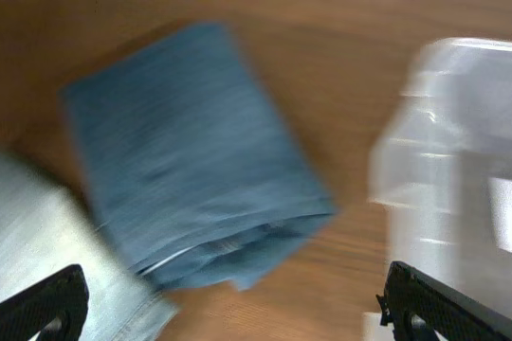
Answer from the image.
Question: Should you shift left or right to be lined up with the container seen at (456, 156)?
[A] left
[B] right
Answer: [B] right

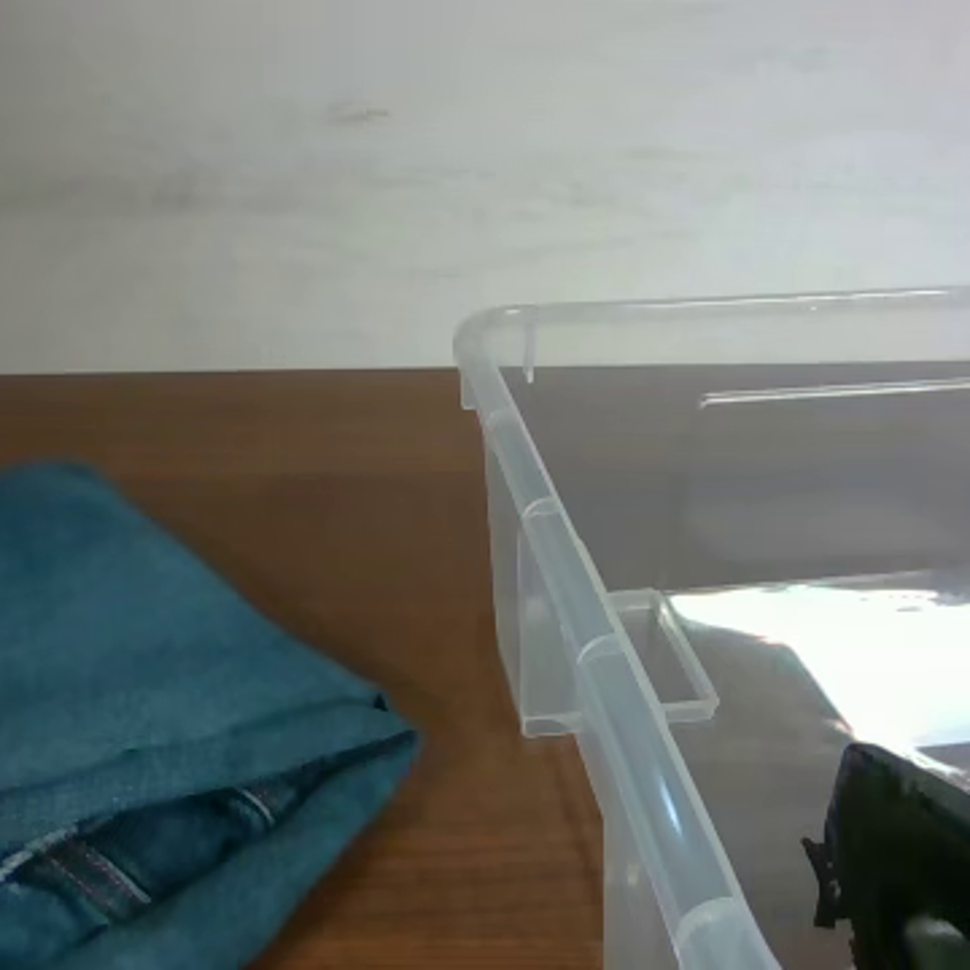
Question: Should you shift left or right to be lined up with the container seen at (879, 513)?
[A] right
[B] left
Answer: [A] right

